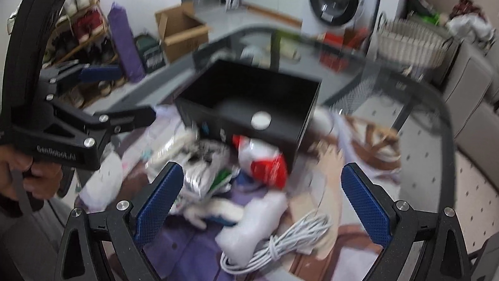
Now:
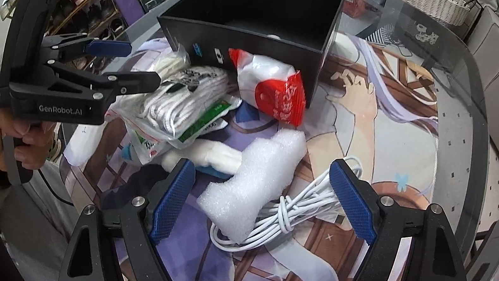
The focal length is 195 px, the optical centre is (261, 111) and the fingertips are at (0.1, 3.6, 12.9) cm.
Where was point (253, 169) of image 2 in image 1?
[251, 217]
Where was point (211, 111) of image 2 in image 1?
[219, 176]
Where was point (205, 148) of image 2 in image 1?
[217, 203]
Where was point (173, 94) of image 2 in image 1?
[193, 164]
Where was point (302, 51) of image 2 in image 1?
[284, 138]
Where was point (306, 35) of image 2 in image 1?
[290, 116]
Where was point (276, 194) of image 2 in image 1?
[268, 234]
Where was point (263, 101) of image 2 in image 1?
[256, 173]
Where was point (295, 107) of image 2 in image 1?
[279, 176]
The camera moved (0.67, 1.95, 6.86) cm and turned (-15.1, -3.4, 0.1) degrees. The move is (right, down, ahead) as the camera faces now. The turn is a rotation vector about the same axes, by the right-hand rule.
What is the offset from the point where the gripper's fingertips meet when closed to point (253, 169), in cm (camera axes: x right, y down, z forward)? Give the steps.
Match in image 1: (251, 217)
Lens distortion: too large to triangulate
Estimated depth ≈ 12.0 cm
Right of the camera = (x − centre x) × depth / focal length = (253 − 261) × 12.0 / 195 = -0.5 cm
Down from the camera = (y − centre y) × depth / focal length = (169 − 111) × 12.0 / 195 = 3.6 cm
Offset = (right, down, depth) − fingertips = (-0.5, 3.6, 12.0) − (0.1, 3.6, 12.9) = (-0.6, 0.0, -0.9) cm
Between the fingers? yes
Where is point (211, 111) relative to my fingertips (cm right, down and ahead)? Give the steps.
Match in image 1: (219, 176)
Lens distortion: too large to triangulate
Estimated depth ≈ 16.2 cm
Right of the camera = (x − centre x) × depth / focal length = (211 − 261) × 16.2 / 195 = -4.2 cm
Down from the camera = (y − centre y) × depth / focal length = (111 − 111) × 16.2 / 195 = 0.0 cm
Offset = (right, down, depth) − fingertips = (-4.2, 0.0, 16.2) − (0.1, 3.6, 12.9) = (-4.3, -3.6, 3.3) cm
Between the fingers? no
